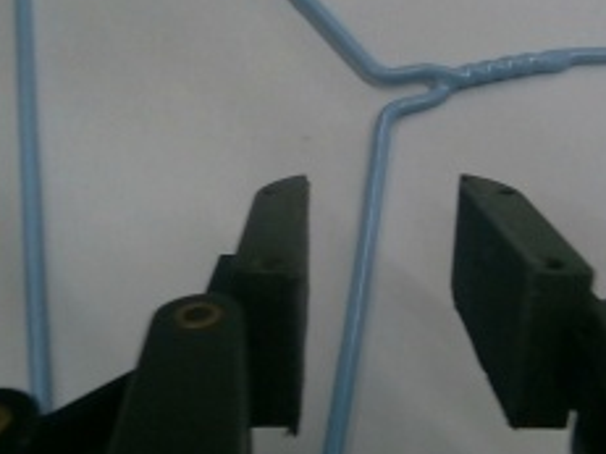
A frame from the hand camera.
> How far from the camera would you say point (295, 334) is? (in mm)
Around 77 mm.
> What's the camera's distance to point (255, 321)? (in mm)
The camera is 76 mm from point (255, 321).
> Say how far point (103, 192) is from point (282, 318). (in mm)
About 99 mm, straight-line.
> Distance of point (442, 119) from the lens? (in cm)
I'd say 15.5 cm.
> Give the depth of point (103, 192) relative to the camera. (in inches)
The depth is 6.2 in.
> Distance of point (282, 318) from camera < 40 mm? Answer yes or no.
No
